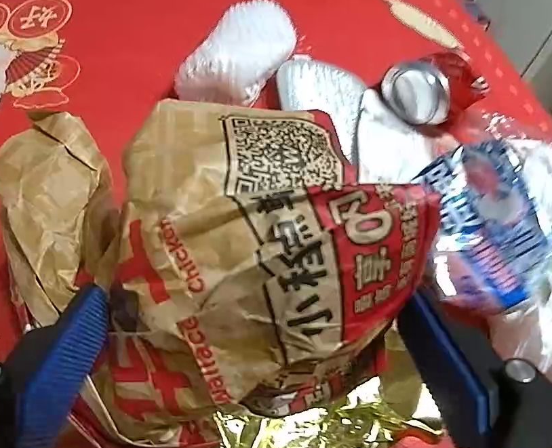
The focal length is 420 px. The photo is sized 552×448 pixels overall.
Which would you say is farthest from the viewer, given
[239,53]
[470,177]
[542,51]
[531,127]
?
[542,51]

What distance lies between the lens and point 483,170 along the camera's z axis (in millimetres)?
253

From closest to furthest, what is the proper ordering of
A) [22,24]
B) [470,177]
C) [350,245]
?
[350,245]
[470,177]
[22,24]

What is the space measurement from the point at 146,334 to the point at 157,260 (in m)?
0.02

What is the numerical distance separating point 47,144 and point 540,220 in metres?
0.26

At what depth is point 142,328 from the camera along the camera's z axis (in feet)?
0.32

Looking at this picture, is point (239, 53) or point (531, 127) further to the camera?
point (531, 127)

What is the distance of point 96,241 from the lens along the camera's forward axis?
12.9 centimetres

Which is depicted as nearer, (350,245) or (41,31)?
(350,245)

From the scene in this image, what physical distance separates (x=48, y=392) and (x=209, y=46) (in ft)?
0.90

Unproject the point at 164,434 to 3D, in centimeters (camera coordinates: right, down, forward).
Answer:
(-3.5, 6.9, 12.0)

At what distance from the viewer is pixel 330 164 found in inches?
4.57

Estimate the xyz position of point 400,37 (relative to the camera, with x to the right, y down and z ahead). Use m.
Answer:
(0.153, -0.219, 0.450)

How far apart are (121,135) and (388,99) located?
0.23m

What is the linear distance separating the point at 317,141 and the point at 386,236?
0.04 metres

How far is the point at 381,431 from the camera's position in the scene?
0.21m

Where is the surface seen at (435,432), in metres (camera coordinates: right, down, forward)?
(0.089, 0.118, 0.201)

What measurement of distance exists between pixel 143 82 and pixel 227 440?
11.10 inches

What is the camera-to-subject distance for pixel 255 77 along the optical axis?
30.0 centimetres

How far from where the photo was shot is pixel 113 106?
308mm

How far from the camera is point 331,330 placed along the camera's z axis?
0.10 meters

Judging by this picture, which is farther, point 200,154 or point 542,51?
point 542,51

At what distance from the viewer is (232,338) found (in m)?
0.10
